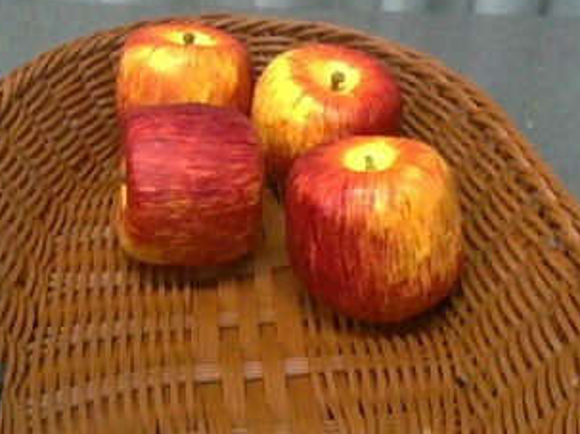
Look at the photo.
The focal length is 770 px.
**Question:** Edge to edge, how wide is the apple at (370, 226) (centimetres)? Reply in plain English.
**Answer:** Just about 6.3 cm.

